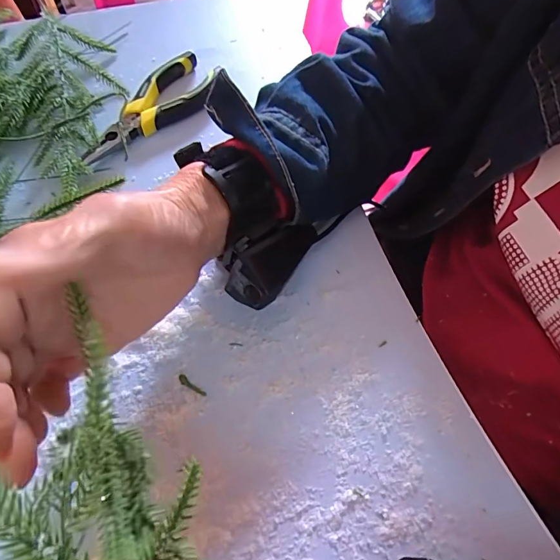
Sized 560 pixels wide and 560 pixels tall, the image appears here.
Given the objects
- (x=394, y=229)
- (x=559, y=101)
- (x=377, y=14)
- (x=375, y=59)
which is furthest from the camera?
(x=377, y=14)

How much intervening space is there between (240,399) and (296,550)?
7.9 centimetres

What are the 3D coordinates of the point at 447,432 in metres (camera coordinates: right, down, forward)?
(0.095, 0.086, 0.230)

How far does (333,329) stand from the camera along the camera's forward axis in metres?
0.26

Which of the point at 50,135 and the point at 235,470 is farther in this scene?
the point at 50,135

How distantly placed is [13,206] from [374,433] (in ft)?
0.98

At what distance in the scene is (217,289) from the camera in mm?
270

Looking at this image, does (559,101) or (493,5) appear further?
(493,5)

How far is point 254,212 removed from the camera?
0.24m

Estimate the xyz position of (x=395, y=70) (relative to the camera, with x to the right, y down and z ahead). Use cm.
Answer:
(7.6, -13.7, 26.0)

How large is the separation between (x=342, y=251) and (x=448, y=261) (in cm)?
11.4

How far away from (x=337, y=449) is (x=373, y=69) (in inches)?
9.49

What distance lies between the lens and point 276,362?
0.814ft

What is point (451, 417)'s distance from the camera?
9.23 inches

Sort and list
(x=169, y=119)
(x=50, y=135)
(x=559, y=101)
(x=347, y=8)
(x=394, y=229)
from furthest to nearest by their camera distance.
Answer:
(x=347, y=8) → (x=394, y=229) → (x=169, y=119) → (x=50, y=135) → (x=559, y=101)

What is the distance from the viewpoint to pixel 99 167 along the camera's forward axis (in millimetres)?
313

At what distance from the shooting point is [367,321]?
0.26 metres

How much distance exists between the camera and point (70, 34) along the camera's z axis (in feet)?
1.19

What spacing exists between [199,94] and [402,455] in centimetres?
31.4

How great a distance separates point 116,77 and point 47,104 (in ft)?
0.22

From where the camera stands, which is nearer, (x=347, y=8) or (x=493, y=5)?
(x=493, y=5)

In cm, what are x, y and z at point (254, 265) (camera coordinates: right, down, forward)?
(-1.4, -0.8, 21.9)

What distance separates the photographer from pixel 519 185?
0.731 feet
